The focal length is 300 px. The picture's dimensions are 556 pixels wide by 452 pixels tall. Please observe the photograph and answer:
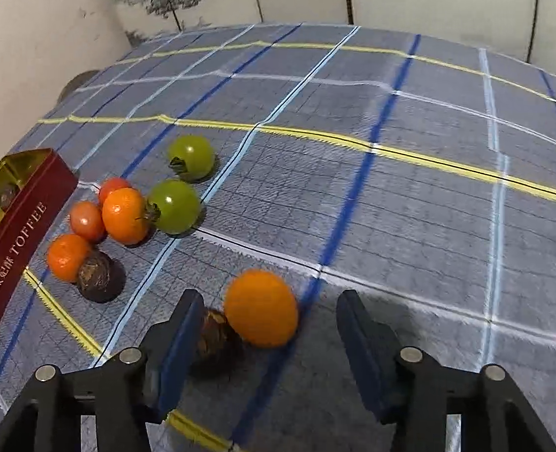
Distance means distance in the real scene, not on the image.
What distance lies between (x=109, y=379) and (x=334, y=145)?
21.6cm

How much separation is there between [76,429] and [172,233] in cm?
15.2

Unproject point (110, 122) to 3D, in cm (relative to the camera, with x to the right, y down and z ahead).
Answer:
(-22.7, -14.0, 34.8)

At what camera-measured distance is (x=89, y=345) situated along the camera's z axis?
0.160 meters

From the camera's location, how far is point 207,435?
0.122 meters

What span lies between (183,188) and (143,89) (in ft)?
0.999

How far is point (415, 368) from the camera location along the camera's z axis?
0.069m

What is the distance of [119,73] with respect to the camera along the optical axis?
488mm

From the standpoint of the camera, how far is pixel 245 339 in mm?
135

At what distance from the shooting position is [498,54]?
0.311m

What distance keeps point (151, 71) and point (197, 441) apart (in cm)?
52.2

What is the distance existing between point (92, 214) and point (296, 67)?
0.928ft

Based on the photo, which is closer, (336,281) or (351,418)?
(351,418)

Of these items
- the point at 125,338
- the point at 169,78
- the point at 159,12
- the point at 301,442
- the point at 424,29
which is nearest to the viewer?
the point at 301,442

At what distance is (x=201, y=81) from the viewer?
1.174ft

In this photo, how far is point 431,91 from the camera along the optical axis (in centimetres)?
26.2

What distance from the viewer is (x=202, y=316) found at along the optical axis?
10.5 centimetres

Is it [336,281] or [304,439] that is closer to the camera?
[304,439]

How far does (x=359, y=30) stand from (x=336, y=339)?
456 mm

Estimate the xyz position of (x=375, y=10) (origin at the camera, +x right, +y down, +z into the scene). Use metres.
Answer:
(0.257, -0.556, 0.611)

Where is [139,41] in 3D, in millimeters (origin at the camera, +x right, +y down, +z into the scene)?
(-810, -1080, 1399)

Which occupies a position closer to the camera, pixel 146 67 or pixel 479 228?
pixel 479 228

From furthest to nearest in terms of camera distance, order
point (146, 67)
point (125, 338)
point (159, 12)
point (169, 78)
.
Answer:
point (159, 12), point (146, 67), point (169, 78), point (125, 338)
